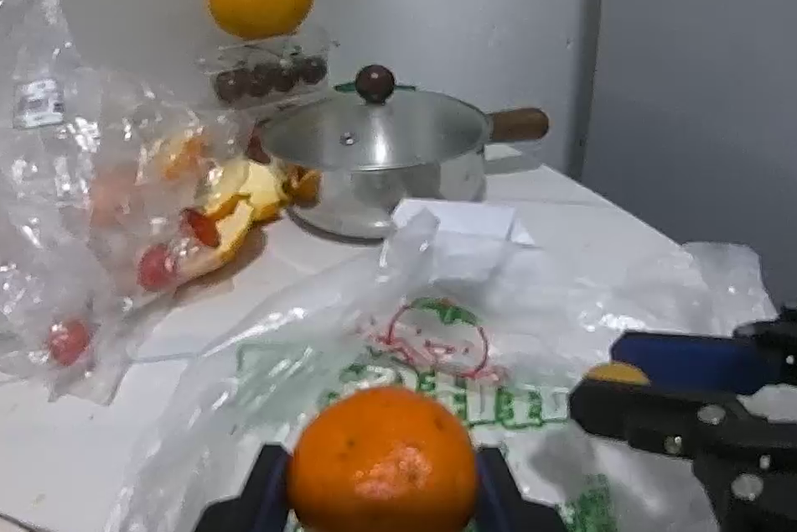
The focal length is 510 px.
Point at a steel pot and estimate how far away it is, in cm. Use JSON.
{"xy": [382, 144], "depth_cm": 31.5}
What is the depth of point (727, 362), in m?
0.134
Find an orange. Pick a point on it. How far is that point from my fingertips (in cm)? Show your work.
Where the fingertips would meet: at (375, 466), depth: about 13.1 cm
Orange: at (382, 477), depth: about 10.2 cm
Forward = object depth - fingertip depth = 10.2 - 13.1 = -2.9 cm
Right of the fingertips: about 0.2 cm
Down from the fingertips: about -0.5 cm
Straight-line distance = sqrt(forward^2 + right^2 + down^2) = sqrt((-2.9)^2 + 0.2^2 + (-0.5)^2) = 2.9 cm
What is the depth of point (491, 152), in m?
0.462
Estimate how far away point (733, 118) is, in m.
0.369
